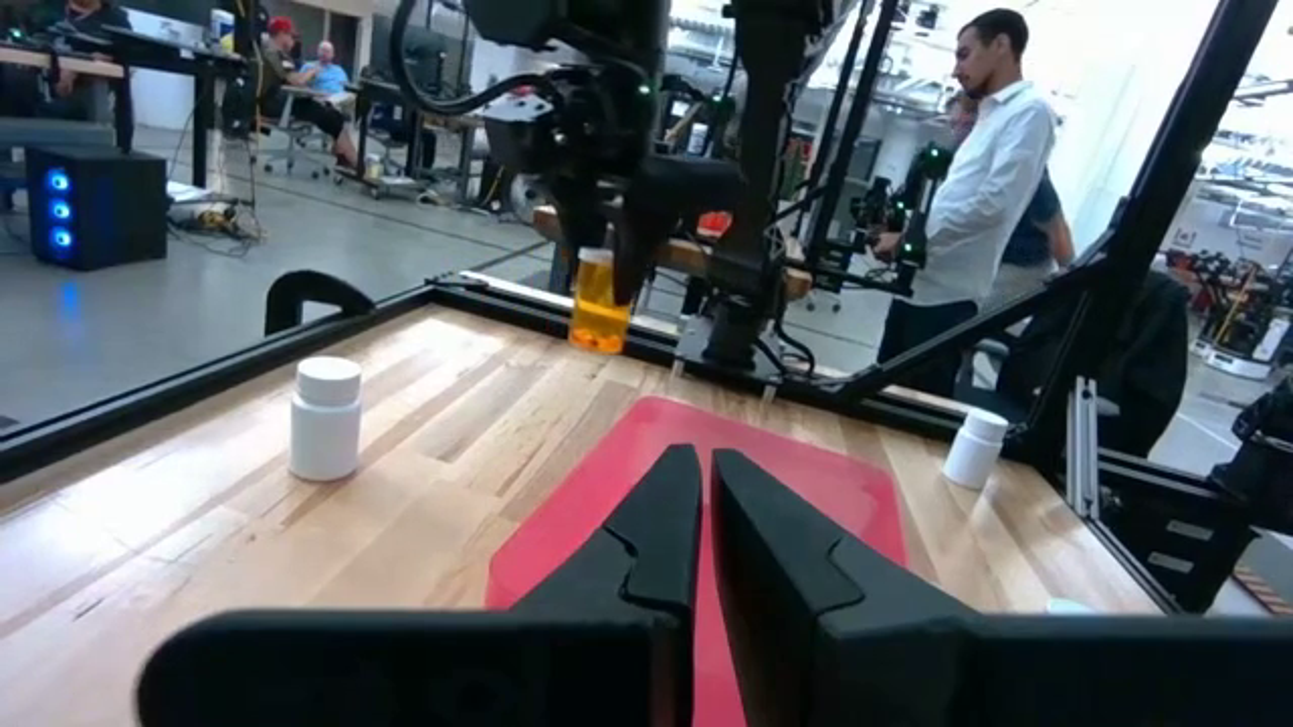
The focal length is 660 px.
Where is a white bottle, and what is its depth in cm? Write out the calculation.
Location: (326, 402)
Opposite edges: (323, 480), (328, 359)
Size in pixels = √((328 − 323)² + (480 − 359)²) = 121 px
Physical size ≈ 7.7 cm
Distance from the camera = focal length × physical size / size in pixels = 660 × 7.7 / 121 = 42.0 cm
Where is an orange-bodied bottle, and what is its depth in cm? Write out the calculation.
Location: (599, 320)
Opposite edges: (596, 350), (608, 251)
Size in pixels = √((608 − 596)² + (350 − 251)²) = 100 px
Physical size ≈ 6.9 cm
Distance from the camera = focal length × physical size / size in pixels = 660 × 6.9 / 100 = 45.5 cm
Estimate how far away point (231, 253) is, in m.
3.329
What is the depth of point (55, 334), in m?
2.178
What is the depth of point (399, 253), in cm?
388.7
